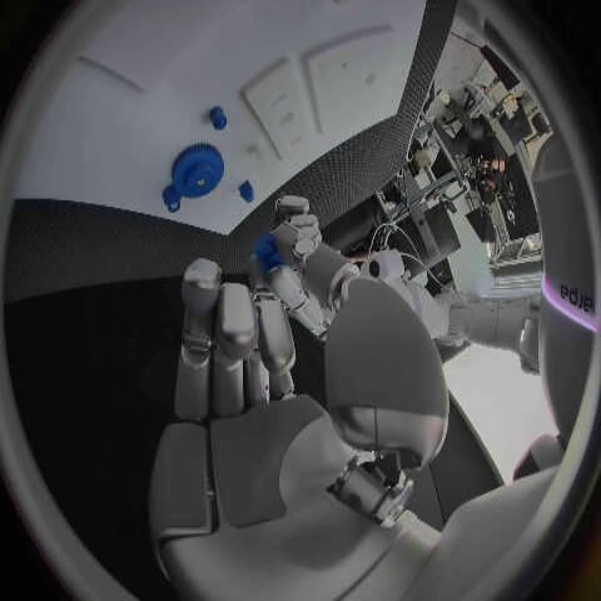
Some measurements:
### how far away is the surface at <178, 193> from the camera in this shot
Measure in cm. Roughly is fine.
15 centimetres

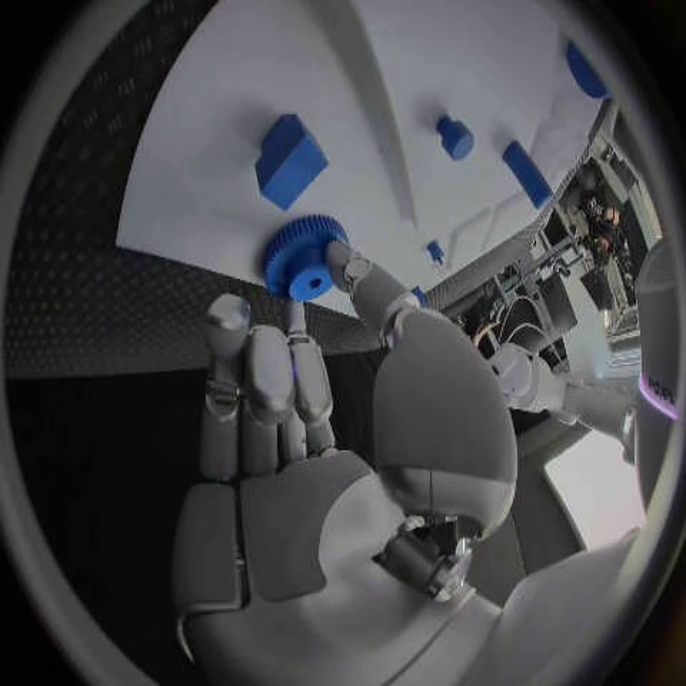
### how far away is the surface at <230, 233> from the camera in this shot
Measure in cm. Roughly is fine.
9 centimetres

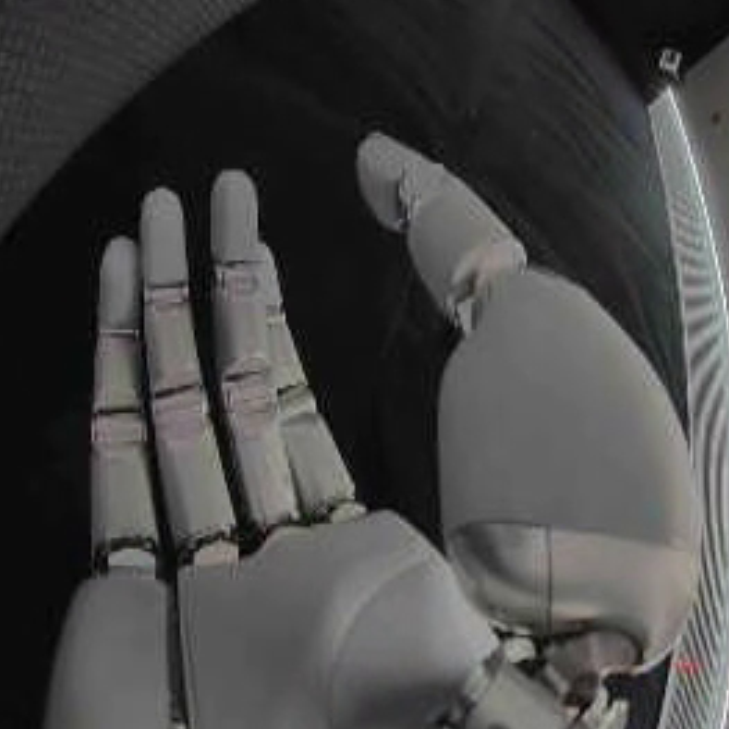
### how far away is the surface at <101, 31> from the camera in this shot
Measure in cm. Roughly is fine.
16 centimetres

